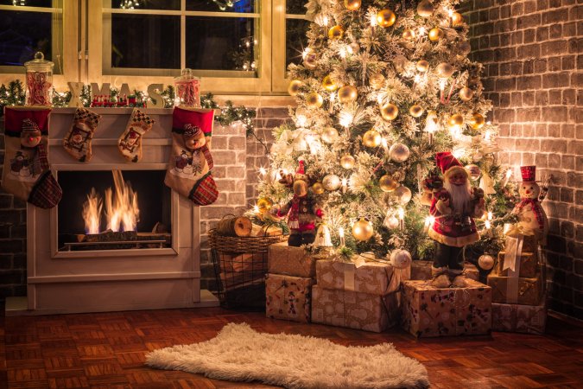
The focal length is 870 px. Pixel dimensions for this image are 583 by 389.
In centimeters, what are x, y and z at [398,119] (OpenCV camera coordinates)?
(65, -46, 534)

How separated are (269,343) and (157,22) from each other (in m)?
2.59

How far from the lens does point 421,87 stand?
5316 millimetres

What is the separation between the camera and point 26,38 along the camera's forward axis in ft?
18.9

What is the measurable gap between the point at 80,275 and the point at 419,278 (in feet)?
6.76

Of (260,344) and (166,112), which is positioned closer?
(260,344)

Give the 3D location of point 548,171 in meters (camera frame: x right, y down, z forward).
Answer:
(1.63, -0.15, 5.55)

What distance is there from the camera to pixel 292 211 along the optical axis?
17.1 feet

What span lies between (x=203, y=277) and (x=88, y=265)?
3.02ft

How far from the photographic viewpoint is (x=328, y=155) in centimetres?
532

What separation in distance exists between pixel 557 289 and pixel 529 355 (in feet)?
3.80

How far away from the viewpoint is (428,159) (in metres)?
5.30

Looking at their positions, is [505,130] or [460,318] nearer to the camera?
[460,318]

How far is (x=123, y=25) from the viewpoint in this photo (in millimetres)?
5949

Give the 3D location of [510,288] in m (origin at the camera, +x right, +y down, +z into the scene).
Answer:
(1.24, 0.53, 4.98)

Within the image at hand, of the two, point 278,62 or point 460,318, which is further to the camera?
point 278,62

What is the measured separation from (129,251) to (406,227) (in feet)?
5.65

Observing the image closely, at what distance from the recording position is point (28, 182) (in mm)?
5223

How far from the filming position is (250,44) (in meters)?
6.21

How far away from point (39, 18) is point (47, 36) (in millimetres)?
128

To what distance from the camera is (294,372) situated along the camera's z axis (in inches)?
156
